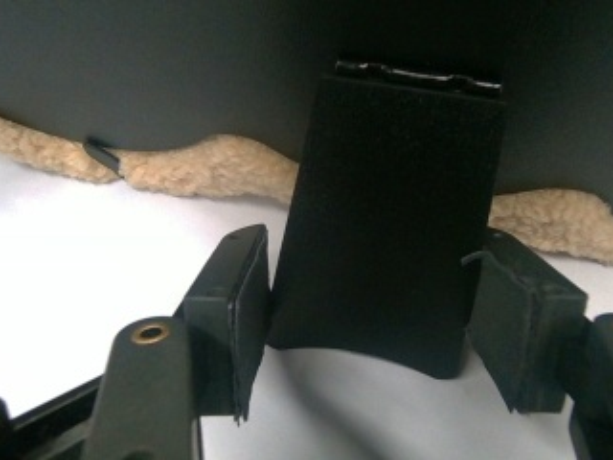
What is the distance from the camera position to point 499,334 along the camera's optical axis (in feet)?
0.250

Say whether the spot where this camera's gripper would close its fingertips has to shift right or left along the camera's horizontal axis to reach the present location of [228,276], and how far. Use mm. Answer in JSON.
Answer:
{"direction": "left", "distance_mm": 28}

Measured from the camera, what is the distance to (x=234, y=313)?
6.9cm

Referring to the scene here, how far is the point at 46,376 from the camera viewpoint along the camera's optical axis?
107mm

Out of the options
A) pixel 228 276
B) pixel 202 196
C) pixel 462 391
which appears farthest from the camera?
pixel 202 196

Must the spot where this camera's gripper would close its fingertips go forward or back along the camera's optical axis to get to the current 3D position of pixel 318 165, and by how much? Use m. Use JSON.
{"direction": "back", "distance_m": 0.026}

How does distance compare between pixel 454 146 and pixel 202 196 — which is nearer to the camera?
pixel 454 146

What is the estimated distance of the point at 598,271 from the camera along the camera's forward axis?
130 mm

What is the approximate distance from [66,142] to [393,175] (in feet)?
0.418

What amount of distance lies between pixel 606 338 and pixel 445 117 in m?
0.047

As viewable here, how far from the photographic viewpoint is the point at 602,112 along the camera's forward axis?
92 millimetres

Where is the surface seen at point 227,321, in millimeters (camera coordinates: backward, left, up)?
(-69, 13, -15)

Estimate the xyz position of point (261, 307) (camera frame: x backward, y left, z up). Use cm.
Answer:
(-8.6, 0.9, -1.6)

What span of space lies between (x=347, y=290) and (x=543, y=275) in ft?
0.125

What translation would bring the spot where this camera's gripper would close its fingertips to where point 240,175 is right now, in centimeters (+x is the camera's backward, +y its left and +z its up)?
(-2.3, 3.5, 2.4)

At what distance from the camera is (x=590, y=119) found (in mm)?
95

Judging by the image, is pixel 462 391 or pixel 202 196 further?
pixel 202 196

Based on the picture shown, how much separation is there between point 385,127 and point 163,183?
88mm

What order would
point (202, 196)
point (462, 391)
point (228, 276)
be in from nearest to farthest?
point (228, 276)
point (462, 391)
point (202, 196)

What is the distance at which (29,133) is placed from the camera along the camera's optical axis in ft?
0.510

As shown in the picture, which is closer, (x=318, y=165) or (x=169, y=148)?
(x=318, y=165)

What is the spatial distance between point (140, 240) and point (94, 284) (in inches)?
0.71

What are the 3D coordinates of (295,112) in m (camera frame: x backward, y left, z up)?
(-0.117, 0.003, 0.033)

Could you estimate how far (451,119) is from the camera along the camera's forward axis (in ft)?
0.262

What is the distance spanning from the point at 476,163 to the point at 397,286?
1.18 inches

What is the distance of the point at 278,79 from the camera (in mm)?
107

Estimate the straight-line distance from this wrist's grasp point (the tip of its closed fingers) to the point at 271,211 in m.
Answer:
0.041
